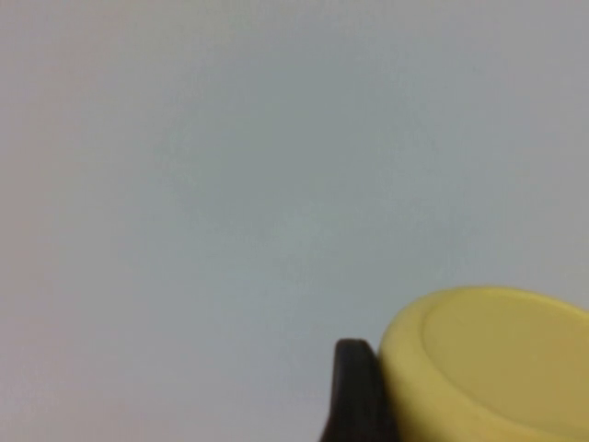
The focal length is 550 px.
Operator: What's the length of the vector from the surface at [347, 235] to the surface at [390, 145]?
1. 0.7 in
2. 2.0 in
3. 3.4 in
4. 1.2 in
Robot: 2
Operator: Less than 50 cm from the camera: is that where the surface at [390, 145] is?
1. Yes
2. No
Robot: 1
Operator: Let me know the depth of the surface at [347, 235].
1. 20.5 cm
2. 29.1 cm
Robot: 2
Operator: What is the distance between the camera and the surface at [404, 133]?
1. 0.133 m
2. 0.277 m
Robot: 2
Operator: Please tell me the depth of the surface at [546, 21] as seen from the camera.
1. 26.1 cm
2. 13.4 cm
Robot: 1
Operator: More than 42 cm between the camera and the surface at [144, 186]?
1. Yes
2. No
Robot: 2
